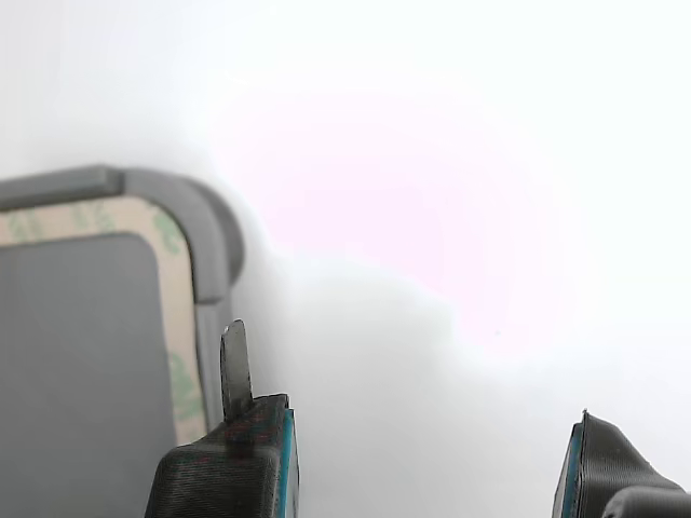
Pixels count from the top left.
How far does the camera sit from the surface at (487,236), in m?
0.290
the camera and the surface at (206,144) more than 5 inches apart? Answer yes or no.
yes
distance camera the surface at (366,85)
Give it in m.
0.282
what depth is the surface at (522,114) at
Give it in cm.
28.5
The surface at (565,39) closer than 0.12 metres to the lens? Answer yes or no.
no
